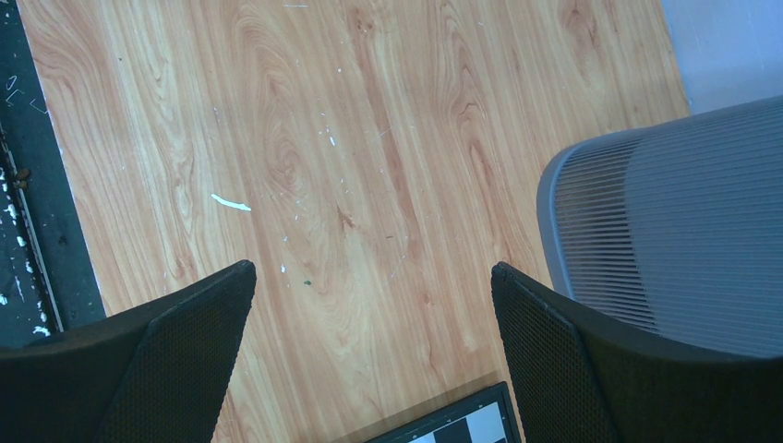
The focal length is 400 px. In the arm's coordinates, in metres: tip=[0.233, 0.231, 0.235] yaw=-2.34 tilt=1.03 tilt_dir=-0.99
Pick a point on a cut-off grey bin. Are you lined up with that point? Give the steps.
Cut-off grey bin: at (683, 221)
Where the gripper would land, going straight down: (297, 270)
Gap right in the image: about 0.277 m
Gap up in the image: about 0.039 m
Image right, in the arm's axes = (cos(yaw), sin(yaw)) = (cos(-2.34), sin(-2.34)) = (-0.696, -0.718)
Image up, in the arm's axes = (-sin(yaw), cos(yaw)) = (0.718, -0.696)
Move = gap right * image right + gap up * image up = 0.277 * (-0.696, -0.718) + 0.039 * (0.718, -0.696) = (-0.165, -0.226) m
New position = tip + move = (0.233, 0.231) + (-0.165, -0.226) = (0.068, 0.005) m
Length of the move = sqrt((-0.165)^2 + (-0.226)^2) = 0.280 m
Lined up (within 0.02 m)? 0.280 >= 0.02, so no
